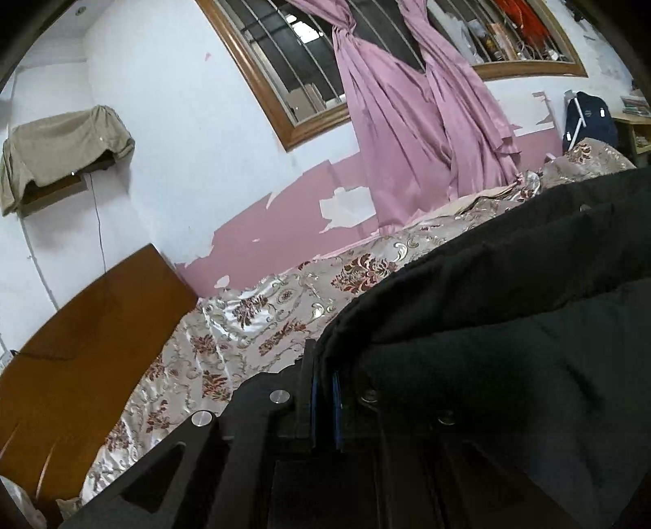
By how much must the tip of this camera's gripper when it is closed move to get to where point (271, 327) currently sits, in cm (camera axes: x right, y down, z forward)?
(-15.4, 10.0, 63.5)

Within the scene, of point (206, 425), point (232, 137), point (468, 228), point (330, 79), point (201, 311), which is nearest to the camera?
point (206, 425)

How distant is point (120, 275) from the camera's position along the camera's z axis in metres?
0.870

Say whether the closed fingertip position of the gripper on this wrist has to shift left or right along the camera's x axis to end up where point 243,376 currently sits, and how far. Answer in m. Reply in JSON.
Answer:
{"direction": "left", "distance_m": 0.209}

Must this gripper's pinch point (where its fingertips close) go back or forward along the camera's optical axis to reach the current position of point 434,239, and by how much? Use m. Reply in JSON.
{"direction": "forward", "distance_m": 0.510}

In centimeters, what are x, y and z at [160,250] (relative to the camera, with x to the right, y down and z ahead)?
(-90.2, -18.9, 119.9)

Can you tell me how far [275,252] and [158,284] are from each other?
0.619 meters

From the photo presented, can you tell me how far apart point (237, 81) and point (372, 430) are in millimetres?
1173

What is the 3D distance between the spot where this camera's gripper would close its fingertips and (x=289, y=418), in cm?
6.1

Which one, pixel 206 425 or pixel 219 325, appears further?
pixel 219 325

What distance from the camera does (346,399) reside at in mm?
77

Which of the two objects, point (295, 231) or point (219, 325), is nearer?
point (219, 325)

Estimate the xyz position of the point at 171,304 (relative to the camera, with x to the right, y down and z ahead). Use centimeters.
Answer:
(-74.7, 10.0, 109.2)

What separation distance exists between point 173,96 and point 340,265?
44.11 inches

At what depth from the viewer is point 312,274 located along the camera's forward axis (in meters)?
0.803

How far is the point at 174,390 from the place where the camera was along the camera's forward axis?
0.682 m

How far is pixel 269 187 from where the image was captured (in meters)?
0.979

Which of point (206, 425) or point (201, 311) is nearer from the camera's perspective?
point (206, 425)

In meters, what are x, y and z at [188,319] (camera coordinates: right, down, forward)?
(-0.612, 0.163, 1.033)

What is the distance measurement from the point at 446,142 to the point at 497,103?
0.312 metres

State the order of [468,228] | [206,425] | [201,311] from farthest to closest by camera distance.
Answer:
[201,311], [468,228], [206,425]

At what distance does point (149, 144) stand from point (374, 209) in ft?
3.827

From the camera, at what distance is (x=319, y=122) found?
817 mm

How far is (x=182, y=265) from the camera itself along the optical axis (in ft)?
4.051

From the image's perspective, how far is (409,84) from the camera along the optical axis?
2.134 ft

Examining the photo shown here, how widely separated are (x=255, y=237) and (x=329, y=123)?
0.592 meters

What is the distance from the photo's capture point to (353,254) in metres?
0.770
